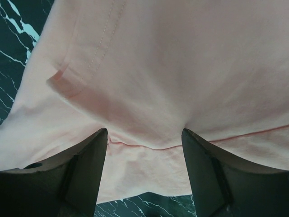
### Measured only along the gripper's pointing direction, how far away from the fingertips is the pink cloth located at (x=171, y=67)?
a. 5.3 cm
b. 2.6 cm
b

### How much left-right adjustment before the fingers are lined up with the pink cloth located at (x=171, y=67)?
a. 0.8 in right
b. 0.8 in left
a

